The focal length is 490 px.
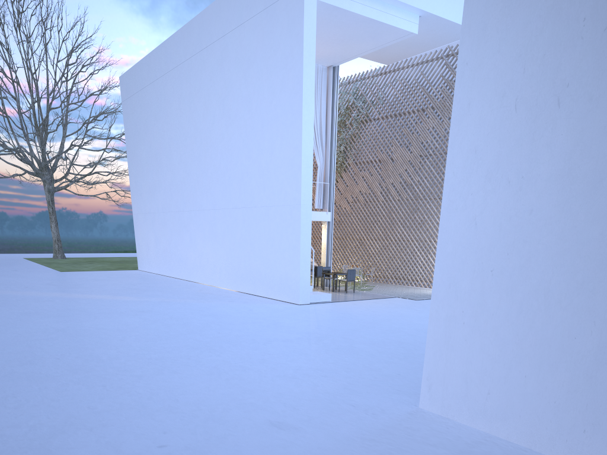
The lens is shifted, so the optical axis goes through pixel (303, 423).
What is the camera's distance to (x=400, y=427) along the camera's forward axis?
9.07 feet

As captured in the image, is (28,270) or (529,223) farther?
(28,270)

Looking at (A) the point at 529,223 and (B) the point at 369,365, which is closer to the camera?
(A) the point at 529,223

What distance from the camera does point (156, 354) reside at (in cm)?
427

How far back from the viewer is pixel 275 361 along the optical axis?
4116 mm

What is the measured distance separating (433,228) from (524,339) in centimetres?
820

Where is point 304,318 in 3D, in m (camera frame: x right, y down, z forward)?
(0.01, -1.34, 6.23)

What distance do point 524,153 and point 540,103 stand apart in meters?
0.19

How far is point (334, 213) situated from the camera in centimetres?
1153

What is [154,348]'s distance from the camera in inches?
176

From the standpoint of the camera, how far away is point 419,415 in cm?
296

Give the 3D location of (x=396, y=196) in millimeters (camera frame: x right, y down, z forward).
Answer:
(1944, -4720, 10156)

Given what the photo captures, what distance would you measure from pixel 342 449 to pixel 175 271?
9.81 metres

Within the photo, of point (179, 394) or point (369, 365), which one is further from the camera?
point (369, 365)

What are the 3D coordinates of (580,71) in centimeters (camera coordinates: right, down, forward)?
(114, -144, 200)

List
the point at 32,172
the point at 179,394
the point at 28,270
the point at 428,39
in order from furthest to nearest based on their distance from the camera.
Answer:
the point at 32,172 → the point at 28,270 → the point at 428,39 → the point at 179,394

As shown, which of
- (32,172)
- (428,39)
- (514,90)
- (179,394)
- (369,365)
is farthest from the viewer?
(32,172)

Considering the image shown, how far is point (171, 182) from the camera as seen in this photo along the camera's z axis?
10.3 m

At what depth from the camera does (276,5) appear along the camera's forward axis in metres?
6.45

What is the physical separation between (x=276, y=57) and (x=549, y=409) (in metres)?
6.71

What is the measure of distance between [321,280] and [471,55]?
7323 mm

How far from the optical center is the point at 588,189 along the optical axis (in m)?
2.06

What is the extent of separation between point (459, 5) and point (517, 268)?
7.31 m
